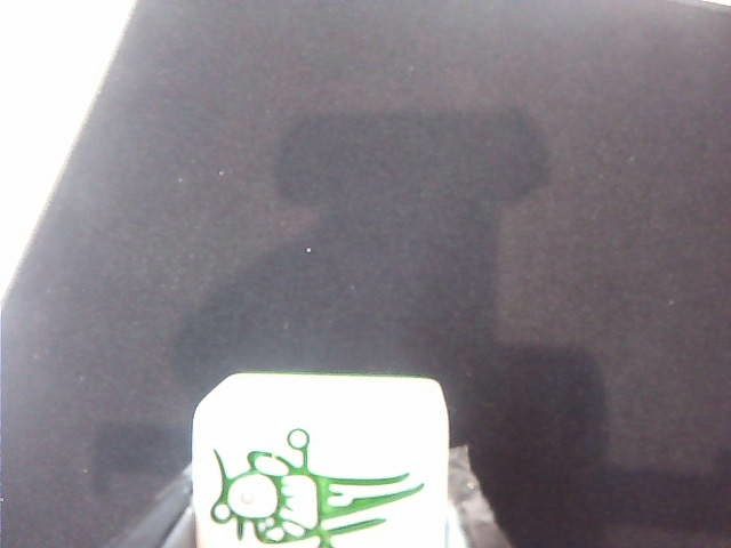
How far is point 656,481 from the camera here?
0.138m

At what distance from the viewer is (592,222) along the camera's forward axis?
0.501ft

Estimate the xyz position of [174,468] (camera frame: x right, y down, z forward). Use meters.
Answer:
(-0.062, 0.060, 0.161)

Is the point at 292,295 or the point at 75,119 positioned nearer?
the point at 292,295

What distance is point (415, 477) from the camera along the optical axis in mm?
88

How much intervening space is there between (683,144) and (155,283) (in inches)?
6.66

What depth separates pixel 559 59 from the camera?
0.163 m

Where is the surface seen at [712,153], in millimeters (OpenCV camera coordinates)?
(97, -35, 150)

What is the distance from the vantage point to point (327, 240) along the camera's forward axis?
16.5cm

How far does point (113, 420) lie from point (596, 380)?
0.485 feet

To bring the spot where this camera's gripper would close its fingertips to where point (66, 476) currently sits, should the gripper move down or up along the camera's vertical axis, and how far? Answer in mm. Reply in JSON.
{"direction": "down", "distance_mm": 26}

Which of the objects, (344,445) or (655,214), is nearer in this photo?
(344,445)

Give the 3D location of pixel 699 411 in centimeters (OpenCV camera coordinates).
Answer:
(8.7, 3.6, 13.9)

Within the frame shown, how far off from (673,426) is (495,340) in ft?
0.167

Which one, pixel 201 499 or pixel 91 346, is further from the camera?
pixel 91 346

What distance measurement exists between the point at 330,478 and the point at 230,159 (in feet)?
0.401

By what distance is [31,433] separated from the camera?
171 millimetres

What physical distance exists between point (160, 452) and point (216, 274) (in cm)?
5.8

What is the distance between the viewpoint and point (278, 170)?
17.3 cm

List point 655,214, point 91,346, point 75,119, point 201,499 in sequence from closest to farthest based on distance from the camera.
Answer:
point 201,499
point 655,214
point 91,346
point 75,119

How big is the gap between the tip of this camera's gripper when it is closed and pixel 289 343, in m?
0.071

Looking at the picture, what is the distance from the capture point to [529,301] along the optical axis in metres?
0.152

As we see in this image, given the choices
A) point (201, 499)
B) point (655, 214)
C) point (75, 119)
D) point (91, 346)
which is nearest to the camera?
point (201, 499)

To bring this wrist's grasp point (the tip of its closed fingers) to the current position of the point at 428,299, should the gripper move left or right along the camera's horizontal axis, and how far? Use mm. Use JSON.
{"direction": "right", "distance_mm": 25}

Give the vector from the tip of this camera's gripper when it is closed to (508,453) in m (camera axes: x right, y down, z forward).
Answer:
(0.046, 0.012, 0.050)

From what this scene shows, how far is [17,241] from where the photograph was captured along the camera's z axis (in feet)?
0.617

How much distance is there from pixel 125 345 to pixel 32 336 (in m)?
0.035
